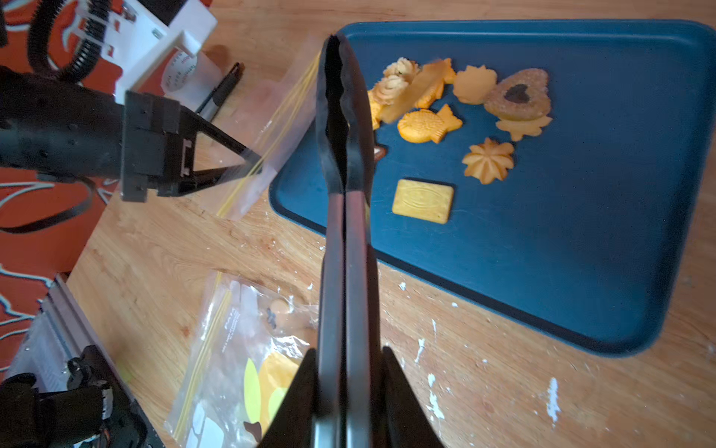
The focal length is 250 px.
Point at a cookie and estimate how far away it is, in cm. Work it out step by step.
Location: (518, 100)
Endpoints: (514, 73), (518, 120)
Span in pixels = sqrt((518 - 514)^2 + (120 - 73)^2) = 47 px
Actual span ≈ 4.6 cm
Distance = focal length * actual span / span in pixels = 250 * 4.6 / 47 = 24.5 cm
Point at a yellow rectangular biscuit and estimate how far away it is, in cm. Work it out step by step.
Location: (423, 201)
Endpoints: (395, 194), (451, 206)
Span in pixels = sqrt((451 - 395)^2 + (206 - 194)^2) = 57 px
Actual span ≈ 5.8 cm
Distance = focal length * actual span / span in pixels = 250 * 5.8 / 57 = 25.4 cm
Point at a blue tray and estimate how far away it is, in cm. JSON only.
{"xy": [558, 245], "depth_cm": 21.5}
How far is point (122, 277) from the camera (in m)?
0.433
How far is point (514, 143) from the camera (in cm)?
24.5
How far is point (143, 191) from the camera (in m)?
0.177
